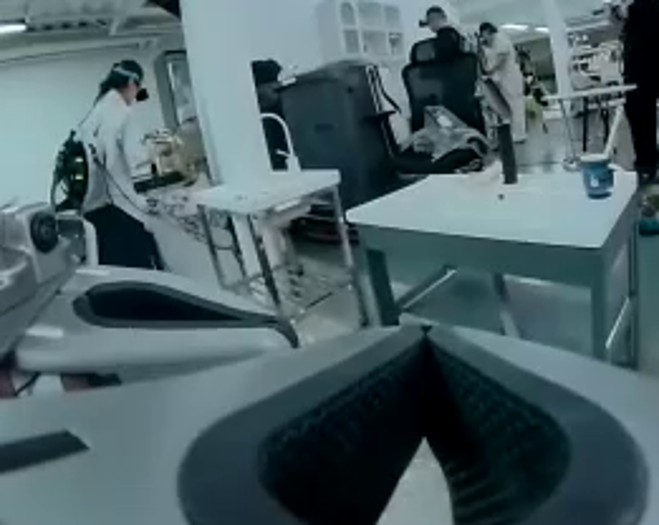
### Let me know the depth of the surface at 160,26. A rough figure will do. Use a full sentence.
The distance from the camera to the surface at 160,26 is 453cm.

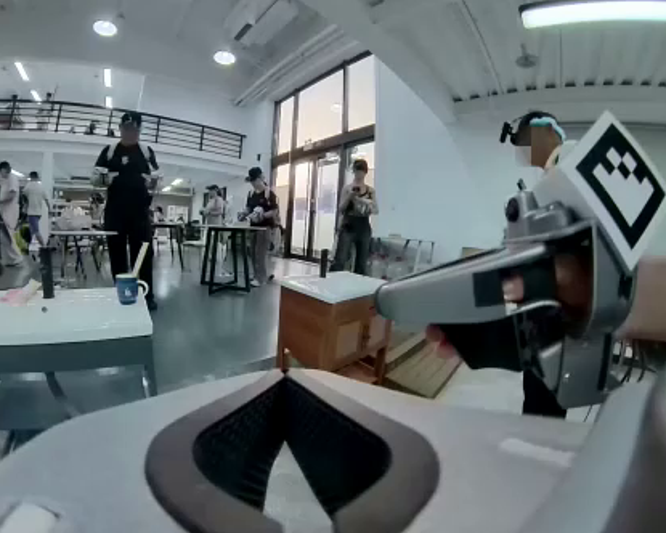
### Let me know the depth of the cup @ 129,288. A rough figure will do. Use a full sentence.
The distance from the camera to the cup @ 129,288 is 60cm.

